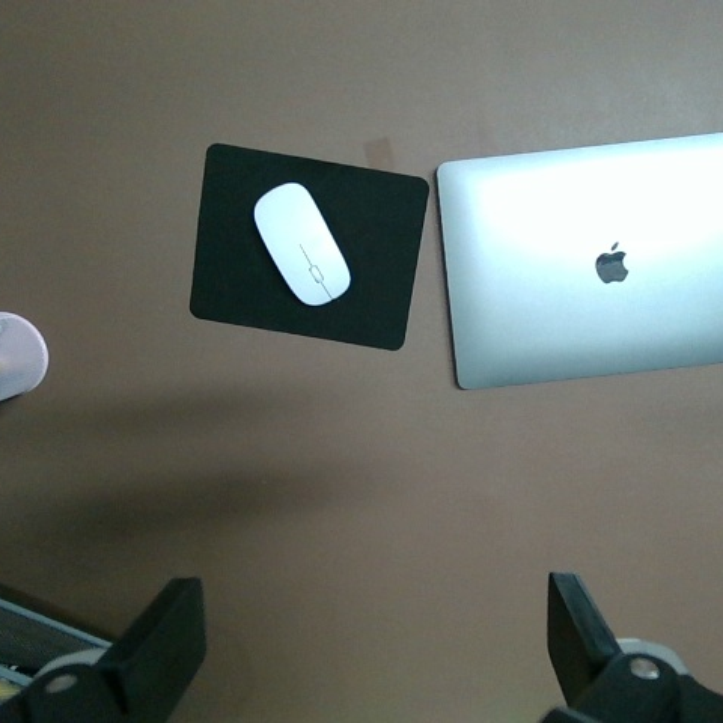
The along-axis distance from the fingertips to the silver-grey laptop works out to 38.7 cm.
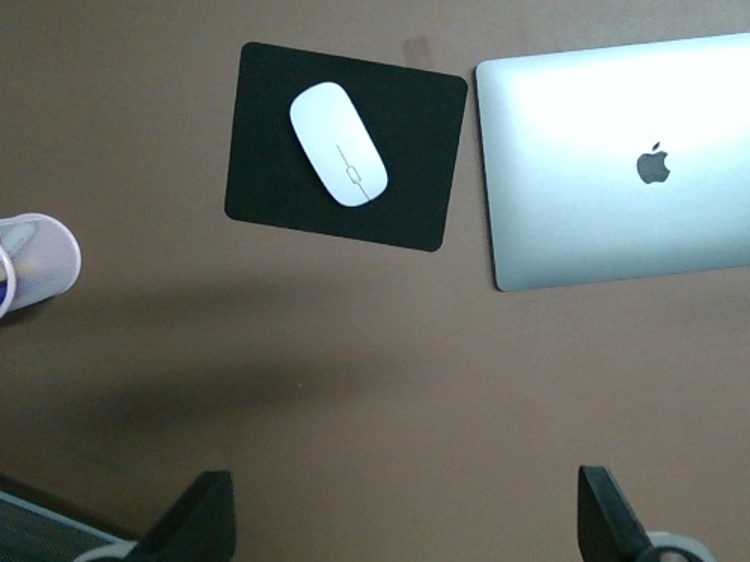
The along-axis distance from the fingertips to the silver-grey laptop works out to 37.9 cm.
